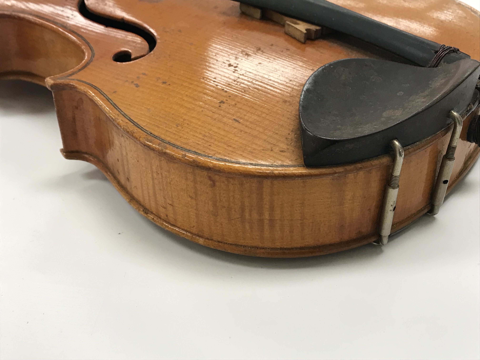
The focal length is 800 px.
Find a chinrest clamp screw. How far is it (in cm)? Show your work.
Location: (391, 193)
Edge pixels: (382, 244), (398, 140)
Span in pixels = √((398 − 382)² + (244 − 140)²) = 105 px
Real span ≈ 4.1 cm
Distance from the camera = focal length × real span / span in pixels = 800 × 4.1 / 105 = 31.2 cm
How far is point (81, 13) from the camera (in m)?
0.395
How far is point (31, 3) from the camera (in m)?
0.394
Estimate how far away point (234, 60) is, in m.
0.344
